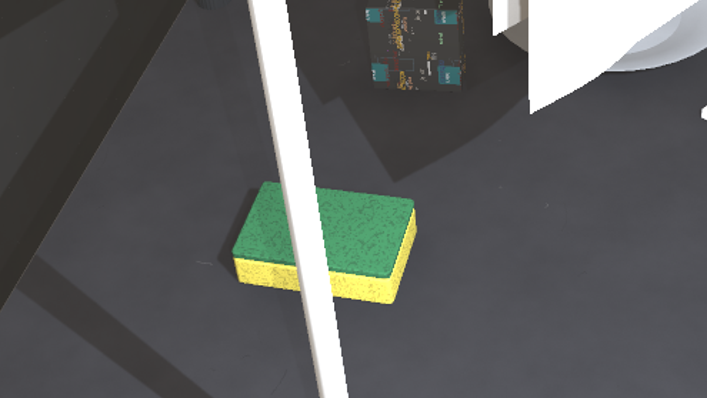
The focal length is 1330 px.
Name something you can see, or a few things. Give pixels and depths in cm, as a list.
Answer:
- sponge (350, 237): 91.5 cm
- box (416, 39): 103.5 cm

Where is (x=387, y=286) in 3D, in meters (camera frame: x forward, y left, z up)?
(0.896, -0.023, -0.059)

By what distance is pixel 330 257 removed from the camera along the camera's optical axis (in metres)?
0.903

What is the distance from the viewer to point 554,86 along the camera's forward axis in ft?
2.209

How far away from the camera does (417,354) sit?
87.7 centimetres

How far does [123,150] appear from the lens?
3.457 feet

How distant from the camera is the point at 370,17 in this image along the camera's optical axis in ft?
3.375

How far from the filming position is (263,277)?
925 mm

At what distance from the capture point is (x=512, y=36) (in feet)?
3.533

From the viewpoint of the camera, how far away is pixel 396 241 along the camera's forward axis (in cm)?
90.8
